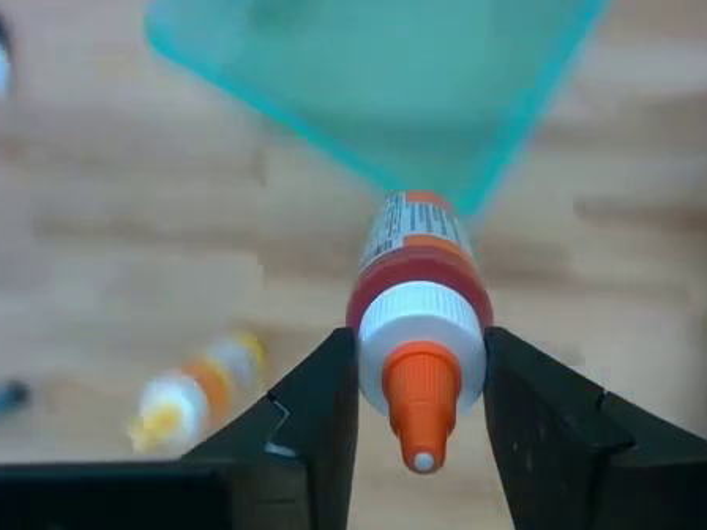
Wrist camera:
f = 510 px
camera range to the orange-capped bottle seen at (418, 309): 0.10 m.
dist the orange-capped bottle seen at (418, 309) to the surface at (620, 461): 0.05 m.
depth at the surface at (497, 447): 0.10 m.
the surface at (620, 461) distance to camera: 0.06 m.
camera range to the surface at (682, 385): 0.30 m.
